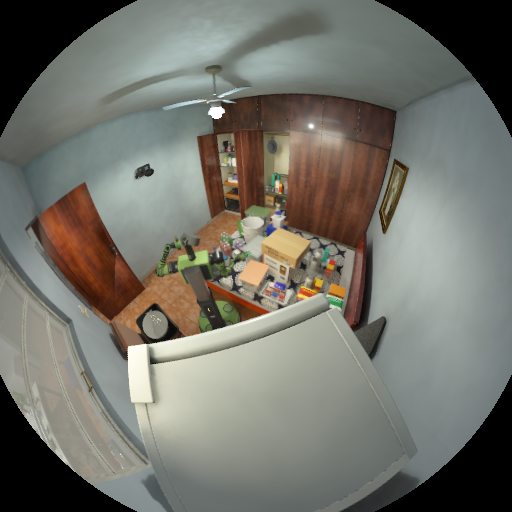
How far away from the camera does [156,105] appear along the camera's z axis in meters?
1.489

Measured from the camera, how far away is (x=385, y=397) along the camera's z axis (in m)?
0.216

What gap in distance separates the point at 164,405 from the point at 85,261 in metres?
2.498

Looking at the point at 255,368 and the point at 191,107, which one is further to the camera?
the point at 191,107

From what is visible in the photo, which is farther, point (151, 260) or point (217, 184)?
point (217, 184)

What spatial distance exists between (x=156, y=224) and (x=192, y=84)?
2.369 m

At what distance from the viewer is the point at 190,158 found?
2.790 metres

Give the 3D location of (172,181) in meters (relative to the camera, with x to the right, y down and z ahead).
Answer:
(-1.541, -1.375, 2.669)

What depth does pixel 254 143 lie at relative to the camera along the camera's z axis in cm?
253.7

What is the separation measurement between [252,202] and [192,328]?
2.529 metres

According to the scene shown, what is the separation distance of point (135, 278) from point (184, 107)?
125.71 inches

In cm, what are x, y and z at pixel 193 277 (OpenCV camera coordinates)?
(-48.1, 16.5, 124.1)

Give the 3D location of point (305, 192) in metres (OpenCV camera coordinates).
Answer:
(0.925, -1.187, 2.935)

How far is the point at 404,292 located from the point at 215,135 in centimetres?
401.1

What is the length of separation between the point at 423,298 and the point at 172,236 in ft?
12.177

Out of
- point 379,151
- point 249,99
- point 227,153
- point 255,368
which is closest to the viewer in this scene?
point 255,368

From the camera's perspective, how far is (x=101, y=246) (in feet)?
5.508

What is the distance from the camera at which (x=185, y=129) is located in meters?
2.357

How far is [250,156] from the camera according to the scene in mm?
2641

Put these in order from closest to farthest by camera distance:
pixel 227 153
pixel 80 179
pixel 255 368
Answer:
pixel 255 368, pixel 80 179, pixel 227 153

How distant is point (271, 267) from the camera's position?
2.009 metres

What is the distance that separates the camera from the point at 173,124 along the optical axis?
2.098 meters

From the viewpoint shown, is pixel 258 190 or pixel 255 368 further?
pixel 258 190
